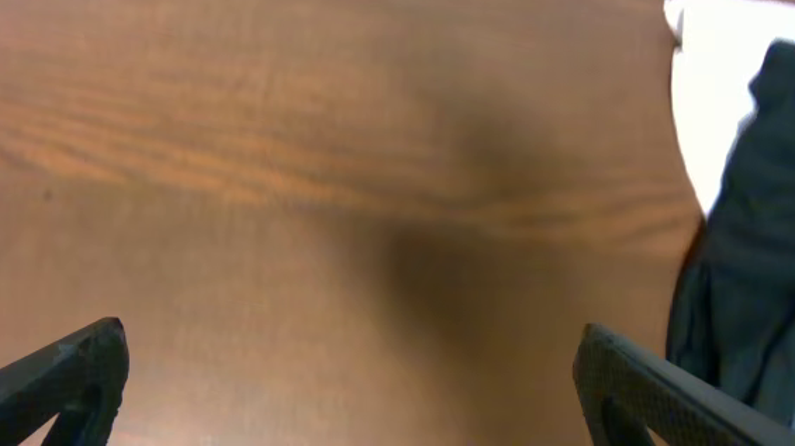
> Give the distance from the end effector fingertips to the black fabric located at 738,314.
About 30.7 centimeters.
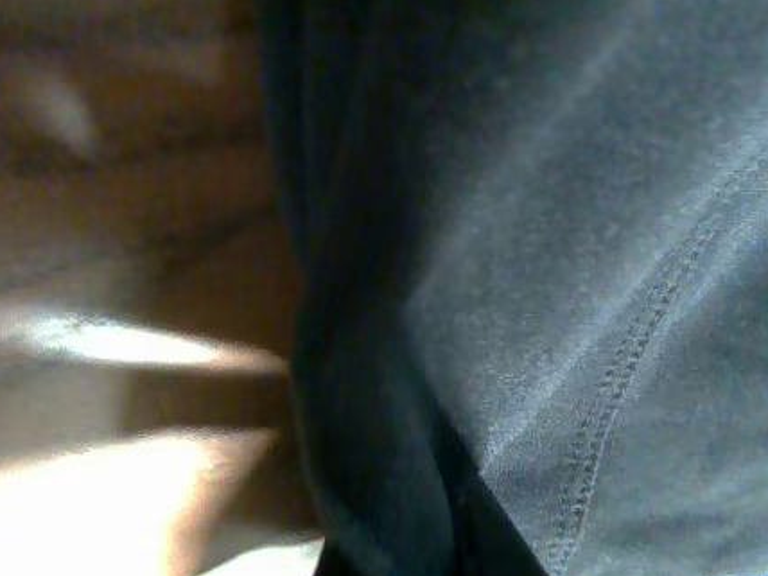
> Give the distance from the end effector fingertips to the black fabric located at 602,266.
About 4.8 centimeters.
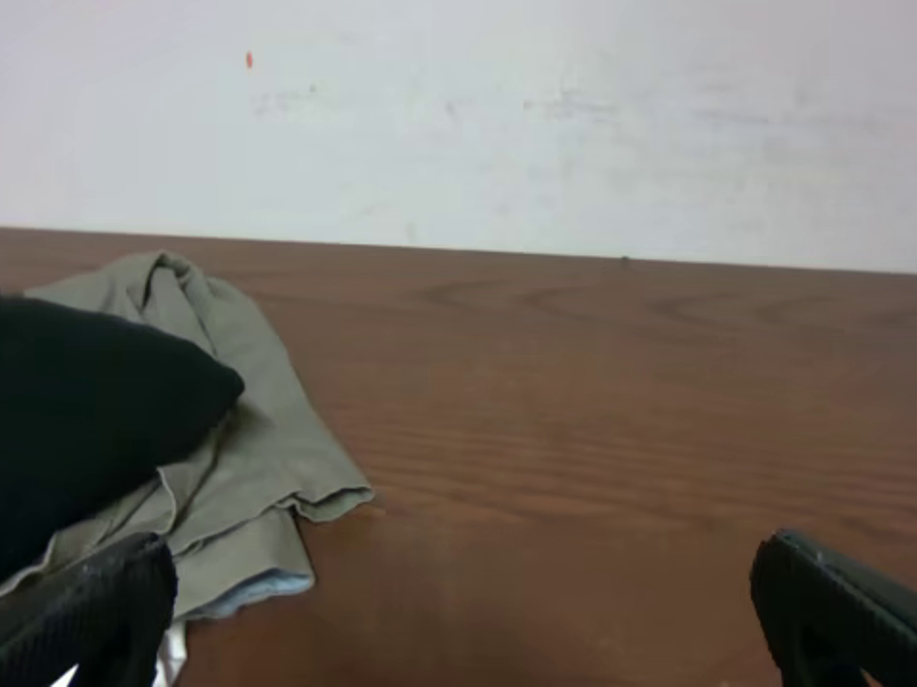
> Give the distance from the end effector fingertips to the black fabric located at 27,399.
About 22.3 centimeters.
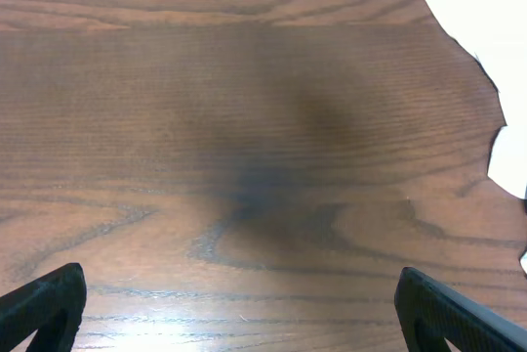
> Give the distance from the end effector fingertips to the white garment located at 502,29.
About 38.4 centimeters.
